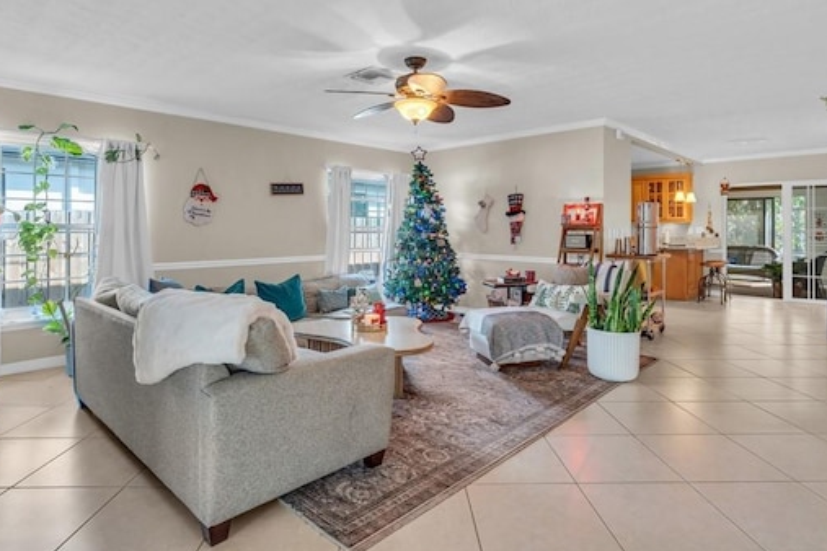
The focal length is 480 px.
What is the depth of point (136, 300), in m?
2.77
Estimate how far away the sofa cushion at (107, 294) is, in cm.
322.9
